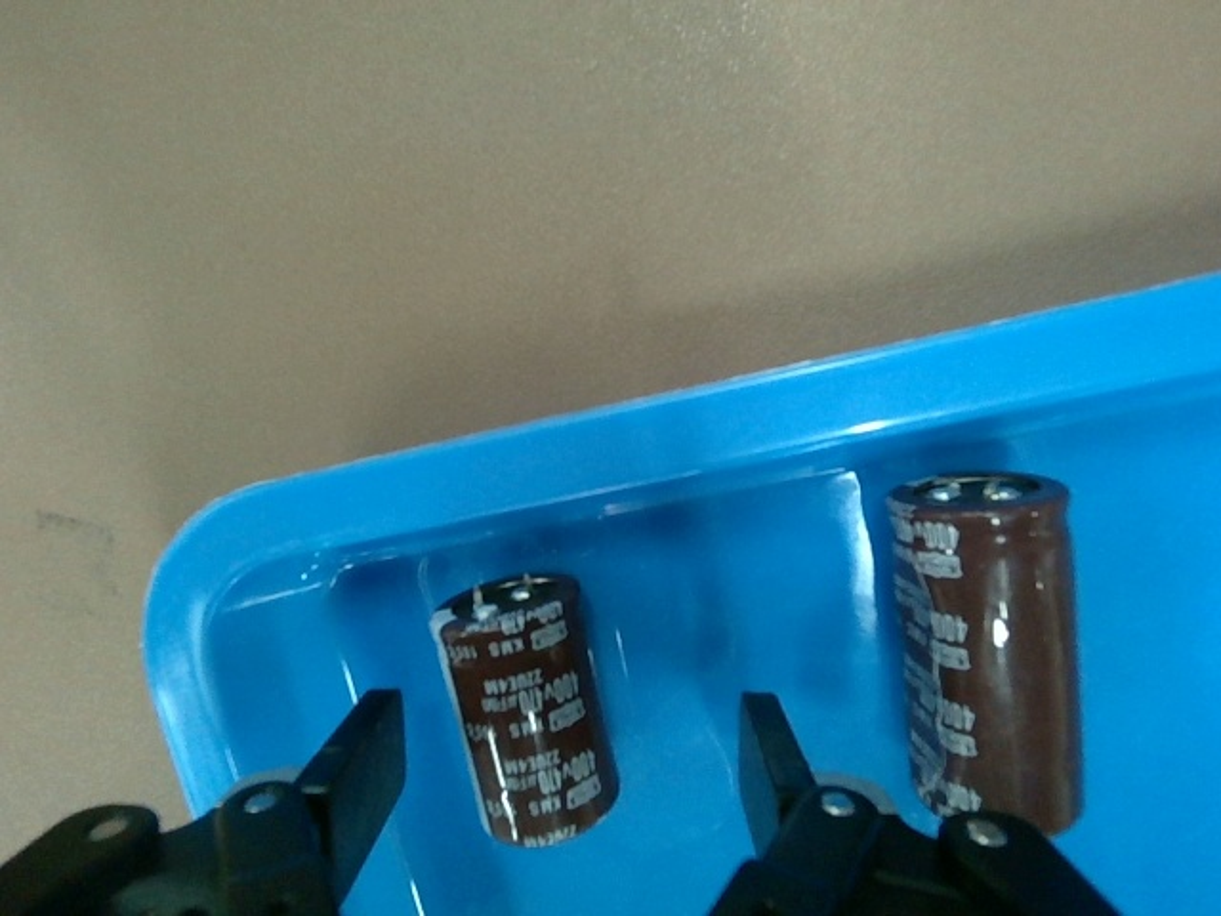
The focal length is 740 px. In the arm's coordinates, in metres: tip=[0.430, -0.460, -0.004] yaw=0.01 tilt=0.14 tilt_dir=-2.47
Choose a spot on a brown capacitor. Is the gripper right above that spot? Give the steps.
Brown capacitor: at (981, 539)
Spot straight below the gripper: (570, 745)
Gap right in the picture ≈ 0.075 m
Gap up in the picture ≈ 0.055 m
Picture right, in the arm's axes = (cos(yaw), sin(yaw)) = (cos(0.01), sin(0.01)) = (1.000, 0.010)
Picture up, in the arm's axes = (-sin(yaw), cos(yaw)) = (-0.010, 1.000)
Move = gap right × picture right + gap up × picture up = 0.075 × (1.000, 0.010) + 0.055 × (-0.010, 1.000) = (0.074, 0.056) m
Goal = tip + move = (0.430, -0.460) + (0.074, 0.056) = (0.504, -0.404) m
Distance to move = √(0.074² + 0.056²) = 0.093 m
Lined up (within 0.02 m)? 0.093 ≥ 0.02, so no
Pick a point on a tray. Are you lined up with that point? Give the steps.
Tray: at (714, 516)
Spot straight below the gripper: (570, 745)
Gap right in the picture ≈ 0.032 m
Gap up in the picture ≈ 0.052 m
Picture right, in the arm's axes = (cos(yaw), sin(yaw)) = (cos(0.01), sin(0.01)) = (1.000, 0.010)
Picture up, in the arm's axes = (-sin(yaw), cos(yaw)) = (-0.010, 1.000)
Move = gap right × picture right + gap up × picture up = 0.032 × (1.000, 0.010) + 0.052 × (-0.010, 1.000) = (0.031, 0.052) m
Goal = tip + move = (0.430, -0.460) + (0.031, 0.052) = (0.461, -0.408) m
Distance to move = √(0.031² + 0.052²) = 0.061 m
Lined up (within 0.02 m)? 0.061 ≥ 0.02, so no
